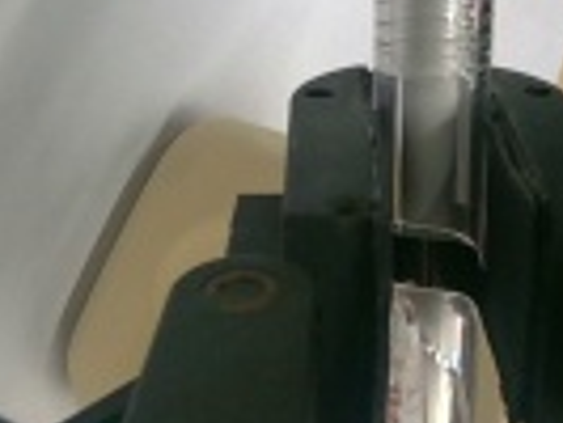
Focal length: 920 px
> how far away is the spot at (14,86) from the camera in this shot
19.5 centimetres
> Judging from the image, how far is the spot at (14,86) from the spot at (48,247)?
4.1 centimetres
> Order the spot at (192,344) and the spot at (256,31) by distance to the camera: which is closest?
the spot at (192,344)
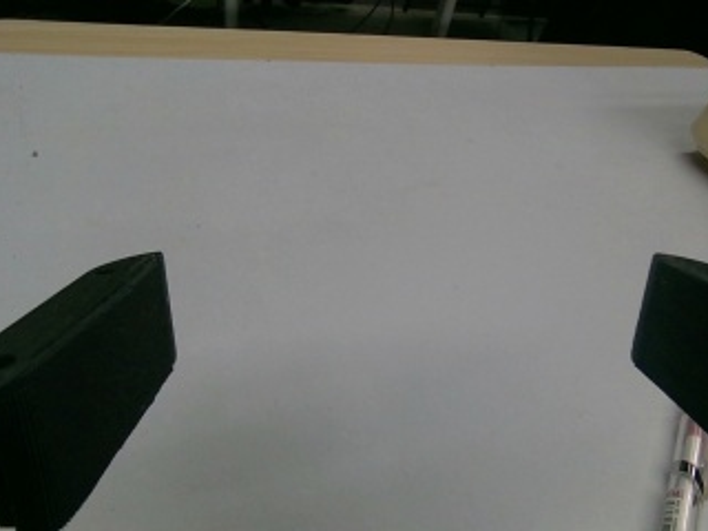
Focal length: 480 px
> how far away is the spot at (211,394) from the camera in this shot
18.3 centimetres
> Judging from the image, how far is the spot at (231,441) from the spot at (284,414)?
2.1 centimetres
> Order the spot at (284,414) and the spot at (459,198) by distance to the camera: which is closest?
the spot at (284,414)
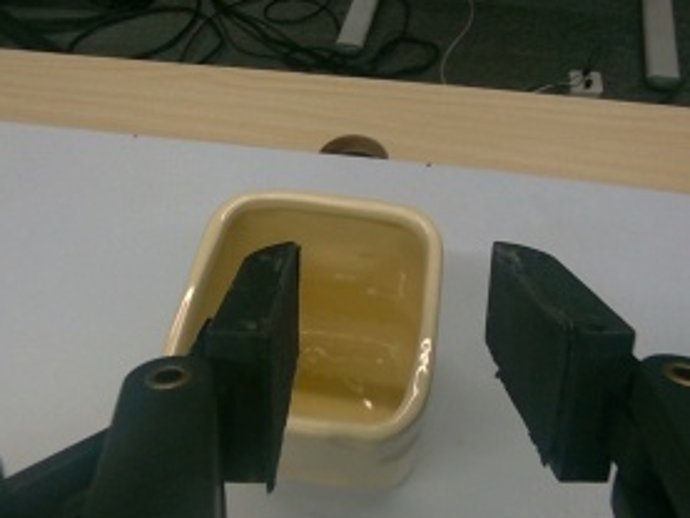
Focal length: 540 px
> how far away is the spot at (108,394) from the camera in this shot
27.6 centimetres
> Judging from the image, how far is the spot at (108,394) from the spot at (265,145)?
20.4 centimetres
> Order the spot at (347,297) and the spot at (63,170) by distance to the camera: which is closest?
the spot at (347,297)
